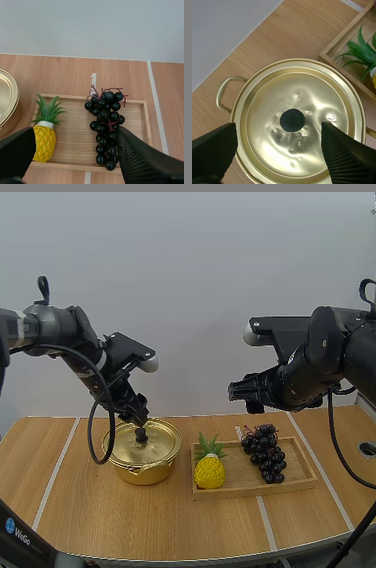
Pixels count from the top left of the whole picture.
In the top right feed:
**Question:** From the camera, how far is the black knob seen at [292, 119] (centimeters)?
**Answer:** 16 cm from the camera.

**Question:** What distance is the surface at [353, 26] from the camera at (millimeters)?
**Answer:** The depth is 252 mm.

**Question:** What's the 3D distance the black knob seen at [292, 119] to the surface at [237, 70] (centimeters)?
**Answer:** approx 19 cm

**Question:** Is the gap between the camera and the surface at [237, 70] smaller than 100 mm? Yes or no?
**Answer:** no

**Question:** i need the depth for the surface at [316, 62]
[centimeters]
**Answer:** That's 20 cm.

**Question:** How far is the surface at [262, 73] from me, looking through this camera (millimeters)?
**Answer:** The surface at [262, 73] sits about 209 mm away.

